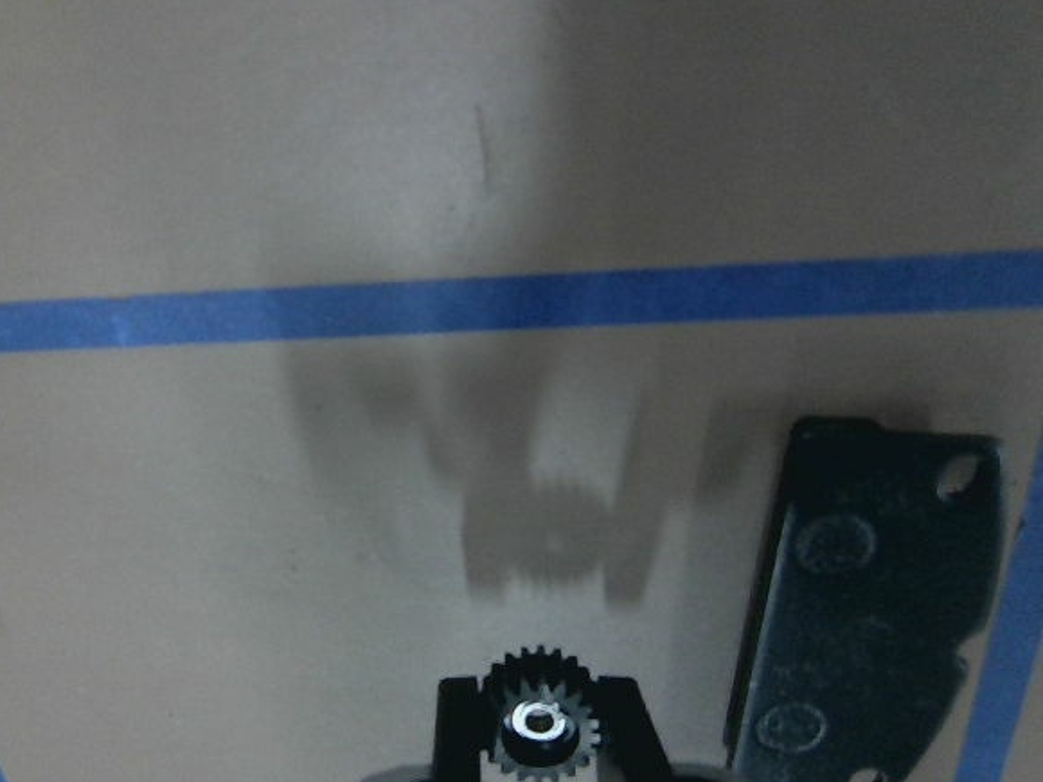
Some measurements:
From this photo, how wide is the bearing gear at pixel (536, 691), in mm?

16 mm.

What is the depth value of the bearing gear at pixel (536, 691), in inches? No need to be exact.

6 in.

